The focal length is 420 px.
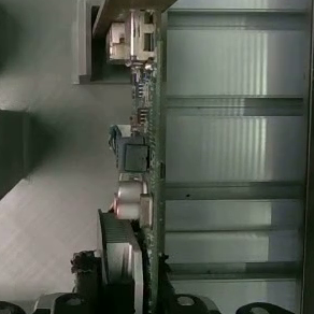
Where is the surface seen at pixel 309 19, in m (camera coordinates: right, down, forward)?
(0.066, -0.060, 0.193)

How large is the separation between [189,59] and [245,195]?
0.069 m

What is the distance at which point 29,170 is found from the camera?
187 millimetres

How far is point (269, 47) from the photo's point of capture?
0.664ft

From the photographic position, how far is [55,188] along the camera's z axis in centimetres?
19.1

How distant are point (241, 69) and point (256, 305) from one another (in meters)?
0.120

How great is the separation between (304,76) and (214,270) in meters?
0.099

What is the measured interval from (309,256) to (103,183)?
0.322 ft

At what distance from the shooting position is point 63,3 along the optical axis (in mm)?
183

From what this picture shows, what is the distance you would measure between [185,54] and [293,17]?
52 mm

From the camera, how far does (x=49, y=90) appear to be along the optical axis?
0.609 ft

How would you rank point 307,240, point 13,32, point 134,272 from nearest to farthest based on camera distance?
point 134,272
point 13,32
point 307,240

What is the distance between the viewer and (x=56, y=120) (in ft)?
0.615

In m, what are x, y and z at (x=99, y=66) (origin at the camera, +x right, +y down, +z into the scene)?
(-0.022, -0.035, 0.162)

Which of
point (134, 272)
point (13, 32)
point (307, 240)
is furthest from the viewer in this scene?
point (307, 240)

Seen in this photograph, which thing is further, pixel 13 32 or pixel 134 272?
pixel 13 32

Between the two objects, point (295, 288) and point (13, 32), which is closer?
point (13, 32)

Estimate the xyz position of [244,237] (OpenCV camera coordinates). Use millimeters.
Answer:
(41, 38, 212)

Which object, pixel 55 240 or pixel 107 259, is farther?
pixel 55 240

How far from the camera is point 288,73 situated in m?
0.205

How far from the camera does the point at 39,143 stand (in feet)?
0.615

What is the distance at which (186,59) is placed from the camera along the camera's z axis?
19.8cm

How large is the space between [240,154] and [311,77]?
4.5 centimetres
